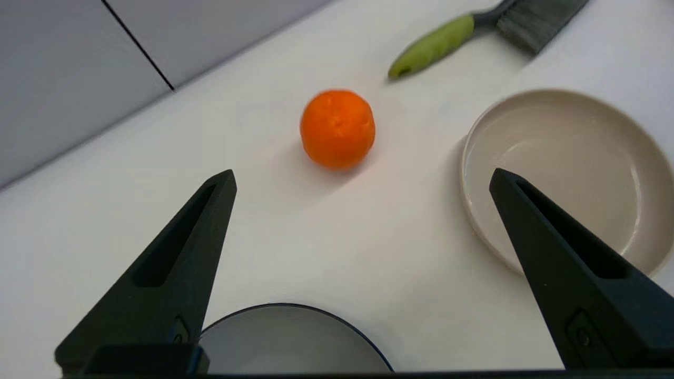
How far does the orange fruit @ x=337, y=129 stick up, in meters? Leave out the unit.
0.074

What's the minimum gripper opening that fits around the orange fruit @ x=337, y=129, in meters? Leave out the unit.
0.070

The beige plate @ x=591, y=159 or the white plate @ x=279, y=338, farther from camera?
beige plate

